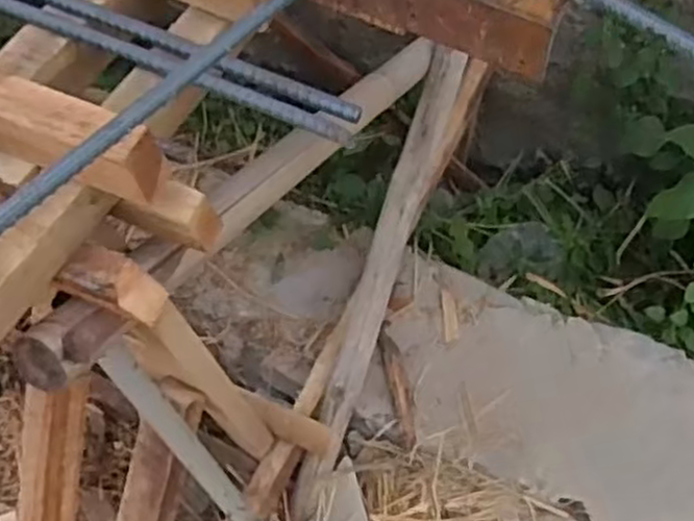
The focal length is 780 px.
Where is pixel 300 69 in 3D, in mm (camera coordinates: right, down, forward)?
(-134, -557, 2254)

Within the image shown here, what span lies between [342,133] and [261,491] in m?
0.92

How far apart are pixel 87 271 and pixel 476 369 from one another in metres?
0.99

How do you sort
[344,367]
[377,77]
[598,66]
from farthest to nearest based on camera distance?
[598,66] > [344,367] > [377,77]

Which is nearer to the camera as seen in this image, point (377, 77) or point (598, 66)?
point (377, 77)

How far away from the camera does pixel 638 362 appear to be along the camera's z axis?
143.4cm

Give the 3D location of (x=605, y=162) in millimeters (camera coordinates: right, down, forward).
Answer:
(682, -259, 2018)

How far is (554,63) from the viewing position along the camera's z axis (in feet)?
6.12

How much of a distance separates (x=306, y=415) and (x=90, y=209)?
33.21 inches

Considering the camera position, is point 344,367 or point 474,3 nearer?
point 474,3

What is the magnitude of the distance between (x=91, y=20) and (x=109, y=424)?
902 mm

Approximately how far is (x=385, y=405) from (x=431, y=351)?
0.13 m

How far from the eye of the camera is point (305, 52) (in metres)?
2.19

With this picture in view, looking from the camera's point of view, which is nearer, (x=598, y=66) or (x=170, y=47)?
(x=170, y=47)

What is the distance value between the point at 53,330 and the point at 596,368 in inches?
42.63

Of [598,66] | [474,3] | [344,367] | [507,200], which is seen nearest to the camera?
[474,3]

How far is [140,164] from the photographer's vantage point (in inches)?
19.94

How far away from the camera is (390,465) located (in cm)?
144.2

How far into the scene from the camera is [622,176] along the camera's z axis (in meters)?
2.05

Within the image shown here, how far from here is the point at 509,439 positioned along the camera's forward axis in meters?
1.40

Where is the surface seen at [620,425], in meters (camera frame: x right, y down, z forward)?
(0.492, 0.296, 1.395)

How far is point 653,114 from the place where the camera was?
178.0 cm

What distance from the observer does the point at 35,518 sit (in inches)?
35.62
